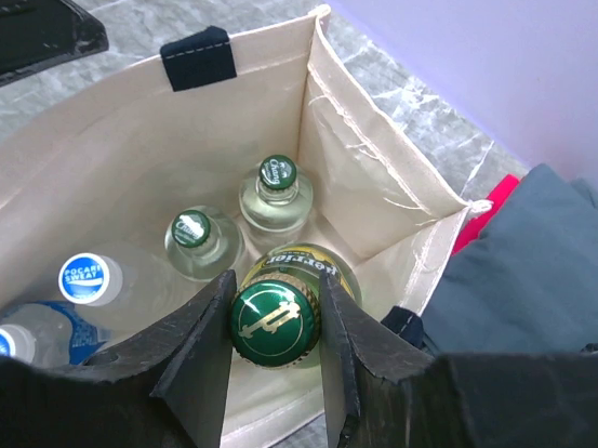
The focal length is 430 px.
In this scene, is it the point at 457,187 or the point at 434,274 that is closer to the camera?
the point at 434,274

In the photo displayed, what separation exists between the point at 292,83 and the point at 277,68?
0.021 meters

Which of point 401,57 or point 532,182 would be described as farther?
point 401,57

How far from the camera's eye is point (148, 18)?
51.5 cm

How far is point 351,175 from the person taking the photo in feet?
0.931

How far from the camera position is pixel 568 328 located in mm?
410

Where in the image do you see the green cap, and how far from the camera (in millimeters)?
(275, 319), 98 millimeters

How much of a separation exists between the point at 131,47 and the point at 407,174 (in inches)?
16.54

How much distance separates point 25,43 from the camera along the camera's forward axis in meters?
0.172

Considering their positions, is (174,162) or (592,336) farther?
(592,336)

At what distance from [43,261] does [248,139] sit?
161 millimetres

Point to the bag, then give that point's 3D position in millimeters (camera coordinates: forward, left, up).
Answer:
(370, 155), at (247, -41, 40)

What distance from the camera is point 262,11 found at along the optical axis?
0.527 meters

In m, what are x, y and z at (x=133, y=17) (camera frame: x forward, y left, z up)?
(0.514, 0.202, 0.252)

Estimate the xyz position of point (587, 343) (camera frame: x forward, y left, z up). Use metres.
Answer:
(0.407, -0.277, -0.115)

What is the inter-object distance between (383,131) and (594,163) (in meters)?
0.338

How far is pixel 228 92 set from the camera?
26.1 cm

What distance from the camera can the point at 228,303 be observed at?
117 mm

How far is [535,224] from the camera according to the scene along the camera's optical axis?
42.3cm
